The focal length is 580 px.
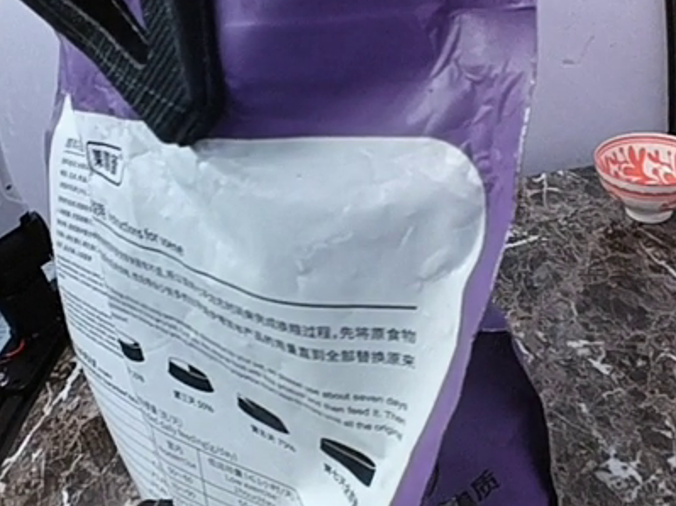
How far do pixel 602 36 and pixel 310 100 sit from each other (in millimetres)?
640

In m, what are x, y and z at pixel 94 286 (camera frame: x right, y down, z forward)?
(-0.074, 0.011, 0.165)

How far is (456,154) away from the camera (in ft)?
0.28

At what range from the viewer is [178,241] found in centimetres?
12.3

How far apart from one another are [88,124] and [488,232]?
0.11 metres

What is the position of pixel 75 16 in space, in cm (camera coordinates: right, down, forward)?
(-5.4, -4.9, 10.6)

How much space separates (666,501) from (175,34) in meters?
0.34

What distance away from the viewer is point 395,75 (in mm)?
86

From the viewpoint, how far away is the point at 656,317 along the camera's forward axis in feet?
1.33

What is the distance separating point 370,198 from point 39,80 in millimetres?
677

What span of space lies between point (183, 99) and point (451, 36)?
0.04 meters

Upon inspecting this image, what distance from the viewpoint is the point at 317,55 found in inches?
3.41

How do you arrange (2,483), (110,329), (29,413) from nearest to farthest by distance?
(110,329)
(2,483)
(29,413)

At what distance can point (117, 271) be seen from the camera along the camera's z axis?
0.15 m

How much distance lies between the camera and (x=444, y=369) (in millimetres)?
91

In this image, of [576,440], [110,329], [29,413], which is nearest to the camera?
[110,329]

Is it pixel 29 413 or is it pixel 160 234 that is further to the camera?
pixel 29 413

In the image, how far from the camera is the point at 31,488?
38.2 centimetres

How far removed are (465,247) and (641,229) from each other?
1.621 ft

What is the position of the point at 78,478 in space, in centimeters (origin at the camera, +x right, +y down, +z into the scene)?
(-19.2, 17.2, 38.6)

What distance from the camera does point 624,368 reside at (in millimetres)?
374

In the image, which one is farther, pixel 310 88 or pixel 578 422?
pixel 578 422

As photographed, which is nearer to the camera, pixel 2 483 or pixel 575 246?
pixel 2 483
